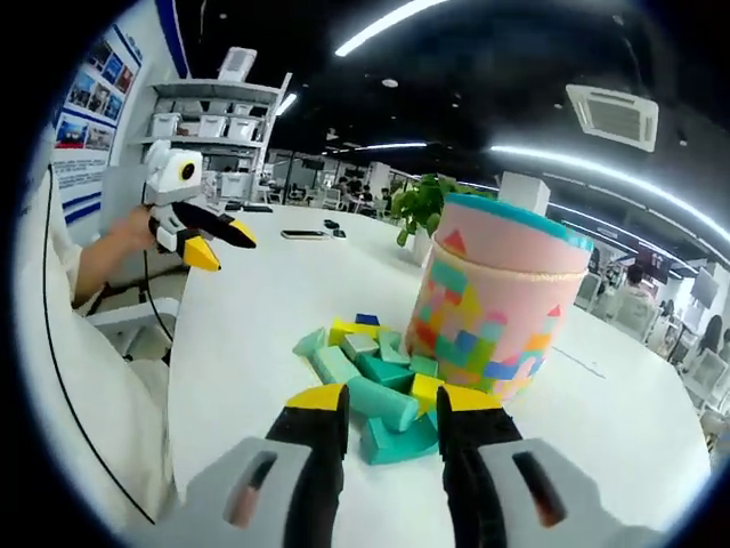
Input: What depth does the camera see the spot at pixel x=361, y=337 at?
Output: Approximately 0.25 m.
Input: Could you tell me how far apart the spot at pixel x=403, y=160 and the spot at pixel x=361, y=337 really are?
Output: Best guess: 6.16 m.
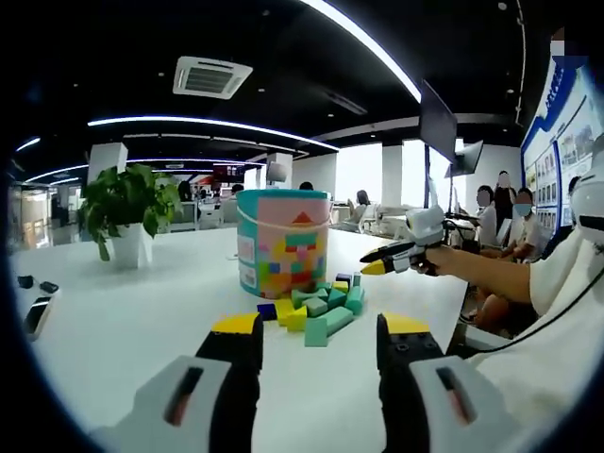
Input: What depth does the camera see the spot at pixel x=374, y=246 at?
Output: Approximately 0.80 m.
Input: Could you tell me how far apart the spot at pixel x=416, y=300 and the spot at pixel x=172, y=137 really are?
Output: Best guess: 6.05 m.
